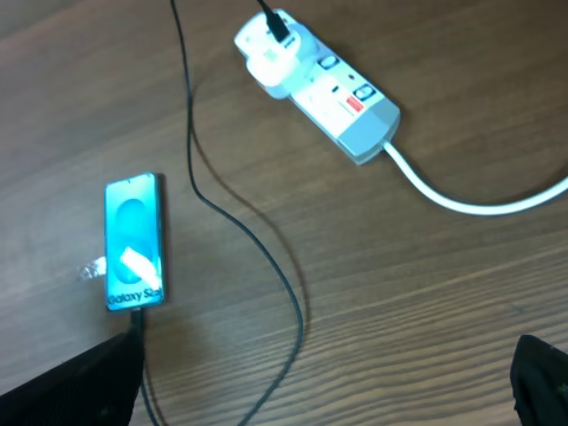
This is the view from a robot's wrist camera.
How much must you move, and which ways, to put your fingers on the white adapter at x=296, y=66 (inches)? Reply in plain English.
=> 1.3 inches to the left, 1.8 inches up and 12.7 inches forward, gripper frame.
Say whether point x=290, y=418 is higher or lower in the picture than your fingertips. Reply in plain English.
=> Point x=290, y=418 is lower in the picture.
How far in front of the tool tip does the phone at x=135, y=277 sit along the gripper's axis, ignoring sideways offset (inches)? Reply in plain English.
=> 10.3 inches or so.
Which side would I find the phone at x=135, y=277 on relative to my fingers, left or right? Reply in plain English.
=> Looks like left.
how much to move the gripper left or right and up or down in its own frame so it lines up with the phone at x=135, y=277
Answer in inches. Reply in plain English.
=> To center the phone at x=135, y=277 on the tool axis, the gripper moves 8.0 inches to the left and 6.2 inches down.
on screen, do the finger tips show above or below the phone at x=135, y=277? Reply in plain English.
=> In the picture, the finger tips are below the phone at x=135, y=277.
